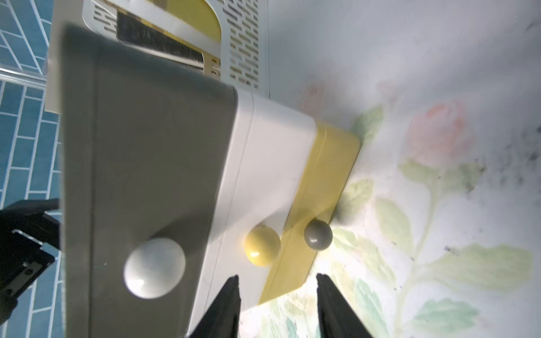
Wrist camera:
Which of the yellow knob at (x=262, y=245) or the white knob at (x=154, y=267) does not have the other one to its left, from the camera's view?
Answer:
The white knob.
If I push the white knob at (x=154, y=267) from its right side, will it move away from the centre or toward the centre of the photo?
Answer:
Away from the centre.
